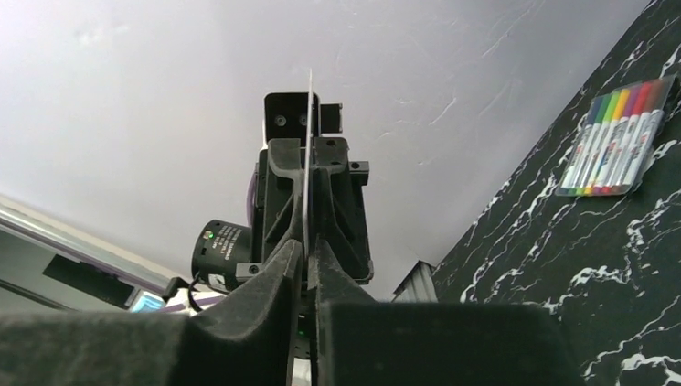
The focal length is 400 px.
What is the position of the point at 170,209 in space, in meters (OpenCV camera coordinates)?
(-0.327, 0.031, 0.746)

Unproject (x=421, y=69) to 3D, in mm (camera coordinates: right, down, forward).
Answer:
(128, -197, 638)

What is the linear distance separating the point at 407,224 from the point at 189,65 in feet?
1.549

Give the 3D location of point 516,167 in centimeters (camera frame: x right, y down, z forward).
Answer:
(29.4, -4.2, 67.8)

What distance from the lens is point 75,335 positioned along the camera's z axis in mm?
31

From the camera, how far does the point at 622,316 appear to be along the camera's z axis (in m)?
0.384

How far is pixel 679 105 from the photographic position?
1.451 ft

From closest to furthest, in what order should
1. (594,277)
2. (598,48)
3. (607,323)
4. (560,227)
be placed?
(607,323) → (594,277) → (560,227) → (598,48)

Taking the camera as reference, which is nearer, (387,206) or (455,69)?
(455,69)

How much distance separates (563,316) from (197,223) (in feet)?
2.024

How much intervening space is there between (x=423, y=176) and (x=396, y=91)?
0.161 m

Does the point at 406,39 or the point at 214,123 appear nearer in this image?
the point at 406,39

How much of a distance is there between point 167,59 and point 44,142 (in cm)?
29.3

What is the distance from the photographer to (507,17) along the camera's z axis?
1.991 feet

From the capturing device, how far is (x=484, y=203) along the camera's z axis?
71.8 centimetres

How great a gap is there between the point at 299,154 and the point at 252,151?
18.35 inches

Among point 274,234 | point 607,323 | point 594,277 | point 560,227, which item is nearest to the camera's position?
point 274,234

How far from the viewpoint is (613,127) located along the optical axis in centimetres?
49.2

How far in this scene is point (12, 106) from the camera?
2.189 feet

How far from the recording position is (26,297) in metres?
2.682

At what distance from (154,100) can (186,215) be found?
0.221 metres

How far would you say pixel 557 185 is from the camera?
553mm

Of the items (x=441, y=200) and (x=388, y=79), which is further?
(x=441, y=200)
